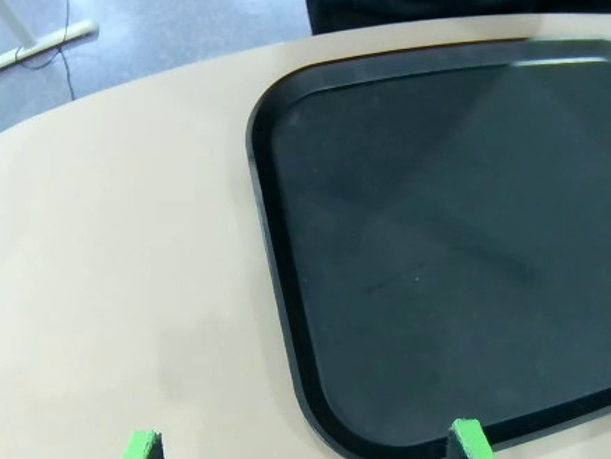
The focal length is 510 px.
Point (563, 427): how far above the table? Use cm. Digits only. 1.6
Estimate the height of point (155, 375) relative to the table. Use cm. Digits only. 0.0
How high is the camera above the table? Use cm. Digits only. 28.6
